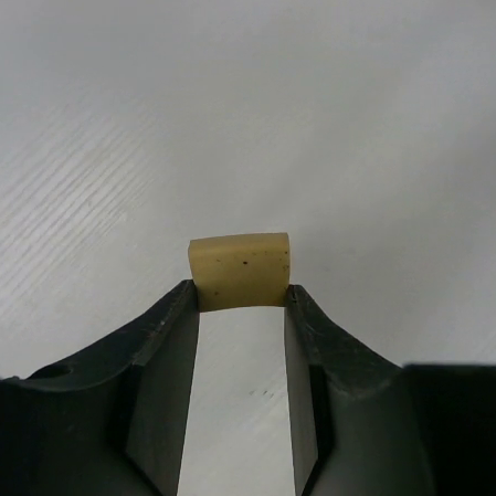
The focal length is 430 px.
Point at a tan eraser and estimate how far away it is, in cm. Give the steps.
Position in the image: (240, 271)
Endpoints: (193, 275), (289, 268)
Span in pixels = √((289 - 193)² + (275 - 268)²) = 96 px
True span ≈ 3.1 cm
Depth = focal length × true span / span in pixels = 430 × 3.1 / 96 = 13.9 cm
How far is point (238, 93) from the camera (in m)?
0.243
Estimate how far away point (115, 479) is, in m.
0.071
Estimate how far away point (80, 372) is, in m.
0.072
